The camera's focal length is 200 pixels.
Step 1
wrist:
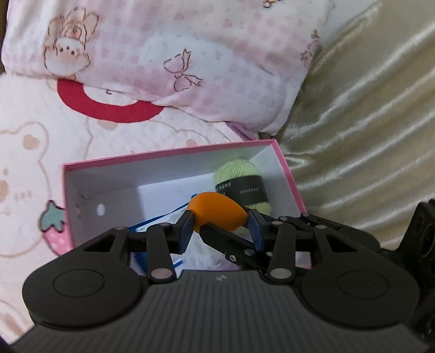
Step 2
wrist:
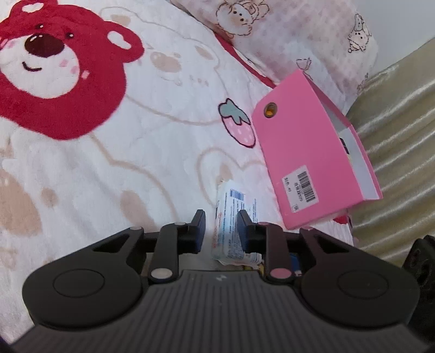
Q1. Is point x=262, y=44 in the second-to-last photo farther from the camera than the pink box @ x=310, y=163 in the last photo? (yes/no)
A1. Yes

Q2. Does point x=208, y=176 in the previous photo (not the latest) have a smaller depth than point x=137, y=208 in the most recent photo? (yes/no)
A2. No

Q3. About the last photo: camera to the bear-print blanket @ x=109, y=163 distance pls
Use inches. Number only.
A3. 5.4

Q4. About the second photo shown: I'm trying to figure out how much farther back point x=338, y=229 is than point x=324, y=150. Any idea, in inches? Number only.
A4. 5.9

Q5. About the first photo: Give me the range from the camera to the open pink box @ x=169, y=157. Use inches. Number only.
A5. 8.8

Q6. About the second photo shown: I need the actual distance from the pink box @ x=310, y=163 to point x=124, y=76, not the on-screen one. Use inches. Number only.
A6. 9.2

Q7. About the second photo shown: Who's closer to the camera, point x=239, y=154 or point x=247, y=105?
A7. point x=239, y=154

